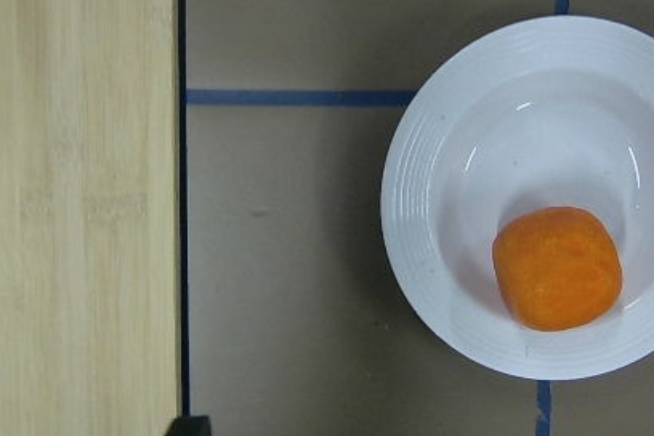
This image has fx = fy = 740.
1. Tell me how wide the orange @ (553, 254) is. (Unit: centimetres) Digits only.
7.0
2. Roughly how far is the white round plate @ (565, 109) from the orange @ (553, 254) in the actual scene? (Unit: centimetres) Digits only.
9.8
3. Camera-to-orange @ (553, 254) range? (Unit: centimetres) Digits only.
42.2
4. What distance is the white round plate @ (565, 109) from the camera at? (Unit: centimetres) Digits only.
46.6
